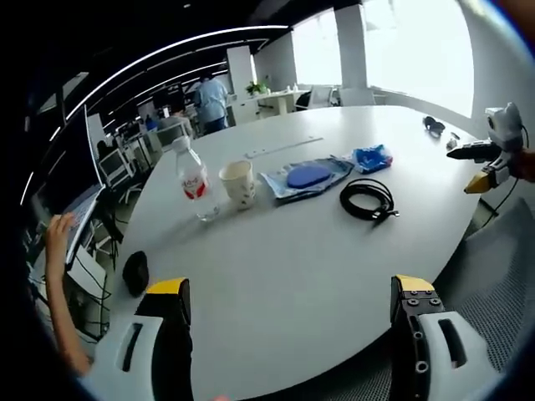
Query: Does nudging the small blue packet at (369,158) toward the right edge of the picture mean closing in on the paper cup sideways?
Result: no
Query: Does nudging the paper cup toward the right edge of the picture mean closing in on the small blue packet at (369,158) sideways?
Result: yes
